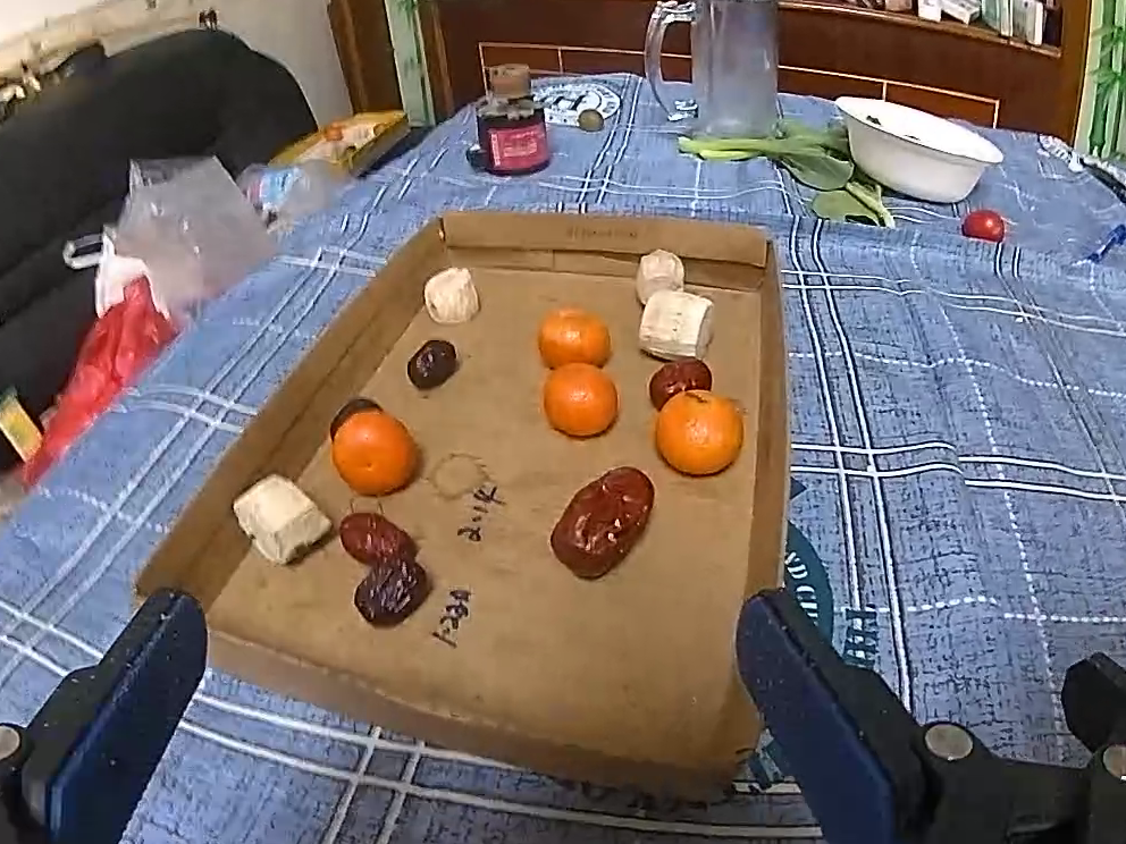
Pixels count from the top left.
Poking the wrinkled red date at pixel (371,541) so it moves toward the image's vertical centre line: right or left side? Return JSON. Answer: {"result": "left"}
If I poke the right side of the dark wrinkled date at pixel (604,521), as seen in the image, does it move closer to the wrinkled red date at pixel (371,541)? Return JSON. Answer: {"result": "yes"}
